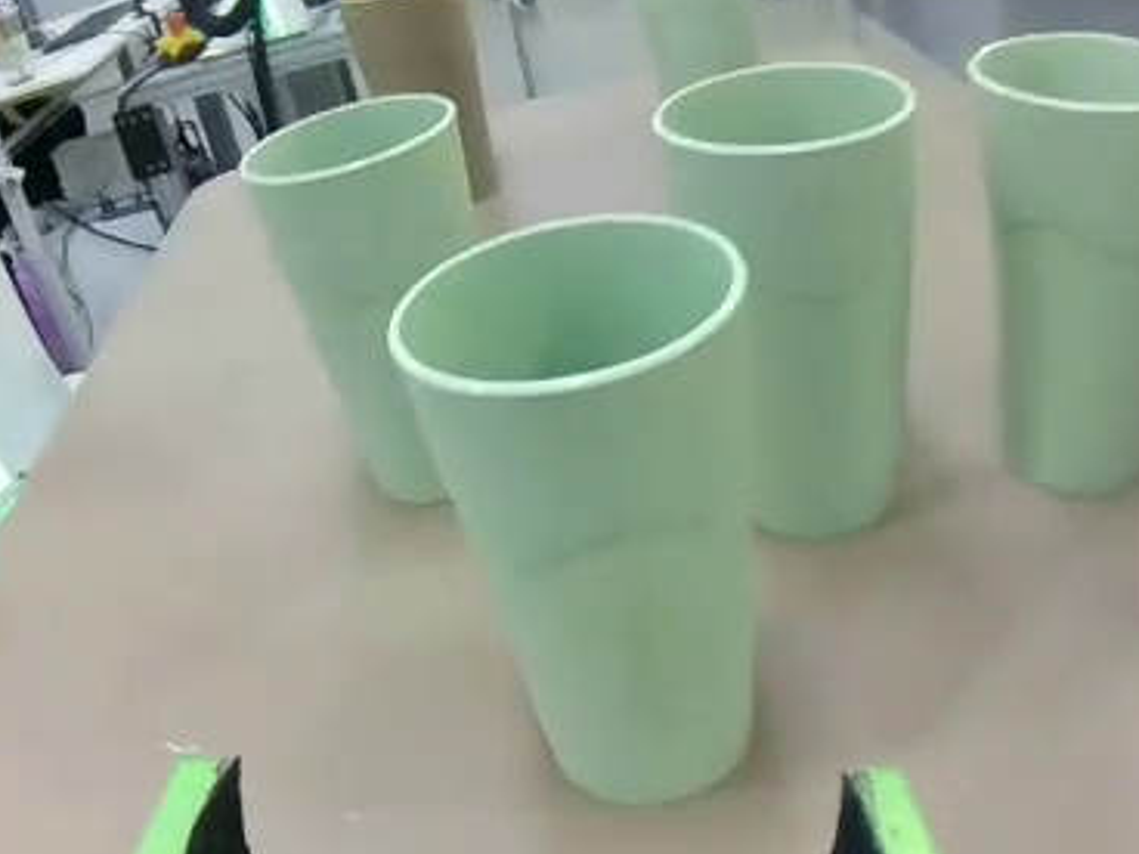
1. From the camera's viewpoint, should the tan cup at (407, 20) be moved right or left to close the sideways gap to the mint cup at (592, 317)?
Right.
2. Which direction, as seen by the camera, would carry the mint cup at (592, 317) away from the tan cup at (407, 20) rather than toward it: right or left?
Right.
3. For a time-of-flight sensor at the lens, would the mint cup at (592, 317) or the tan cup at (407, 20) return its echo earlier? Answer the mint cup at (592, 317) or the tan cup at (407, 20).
The mint cup.
